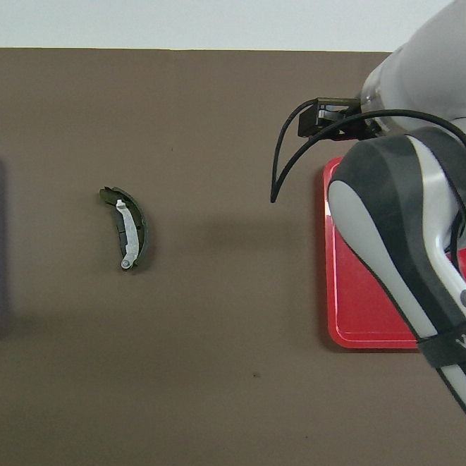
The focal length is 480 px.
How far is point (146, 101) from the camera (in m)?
0.889
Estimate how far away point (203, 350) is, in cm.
84.1
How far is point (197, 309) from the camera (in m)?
0.845
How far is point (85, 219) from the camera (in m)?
0.868
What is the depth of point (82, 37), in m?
0.908
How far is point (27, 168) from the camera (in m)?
0.879
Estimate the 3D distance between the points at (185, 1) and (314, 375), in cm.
73.0
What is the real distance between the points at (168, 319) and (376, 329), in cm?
36.1
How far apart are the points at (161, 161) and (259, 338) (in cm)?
36.0
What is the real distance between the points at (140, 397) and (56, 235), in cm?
32.1
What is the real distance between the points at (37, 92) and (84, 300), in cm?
39.6
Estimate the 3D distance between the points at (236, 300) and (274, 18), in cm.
53.7
